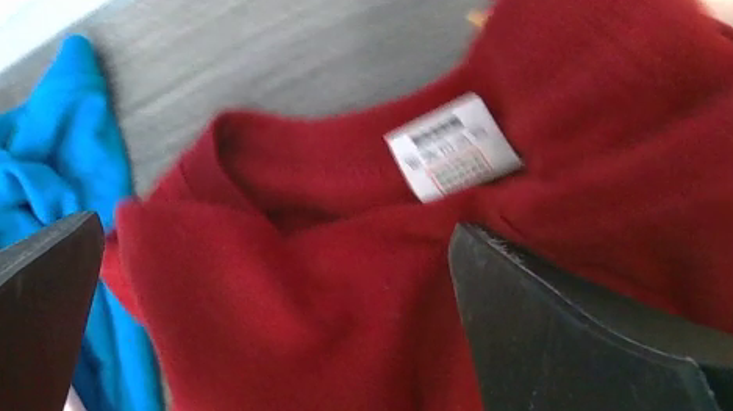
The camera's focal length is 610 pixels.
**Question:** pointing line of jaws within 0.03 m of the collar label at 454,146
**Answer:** No.

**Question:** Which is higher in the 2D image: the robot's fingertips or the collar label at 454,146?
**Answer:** The collar label at 454,146.

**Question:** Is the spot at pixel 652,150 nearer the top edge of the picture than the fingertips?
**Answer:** Yes.

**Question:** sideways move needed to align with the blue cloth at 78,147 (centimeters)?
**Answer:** Left: 6.9 cm.

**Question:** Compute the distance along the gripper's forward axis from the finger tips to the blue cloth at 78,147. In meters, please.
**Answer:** 0.059 m.

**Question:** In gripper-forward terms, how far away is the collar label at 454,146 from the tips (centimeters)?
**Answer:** 0.9 cm.

